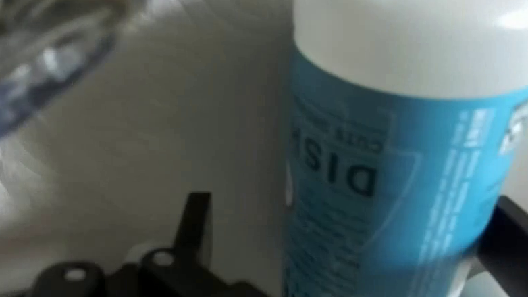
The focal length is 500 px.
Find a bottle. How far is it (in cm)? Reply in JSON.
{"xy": [433, 10], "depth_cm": 10.2}
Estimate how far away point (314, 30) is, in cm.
11.9
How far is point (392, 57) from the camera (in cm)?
10.7
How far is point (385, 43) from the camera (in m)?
0.107
